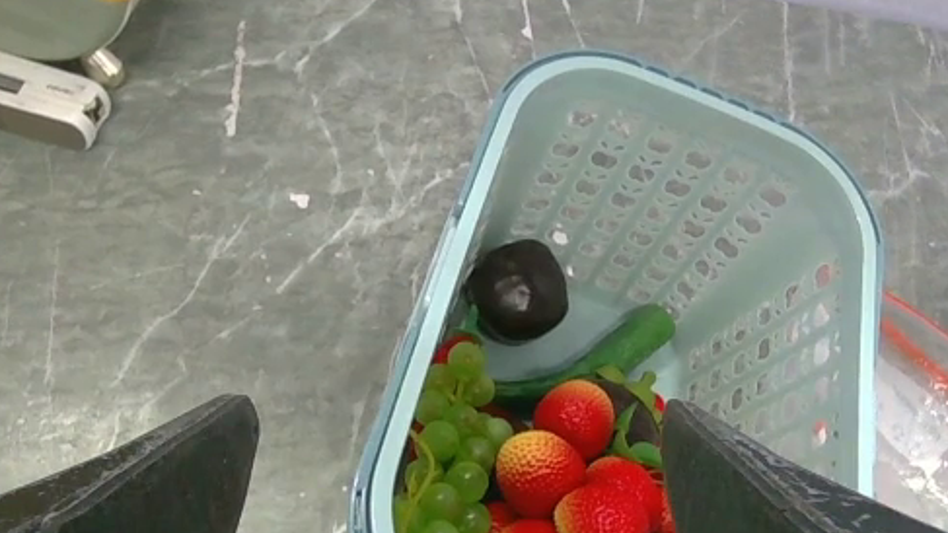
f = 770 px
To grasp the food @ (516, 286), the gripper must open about 5.5 cm.
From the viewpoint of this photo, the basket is 41.9 cm away.
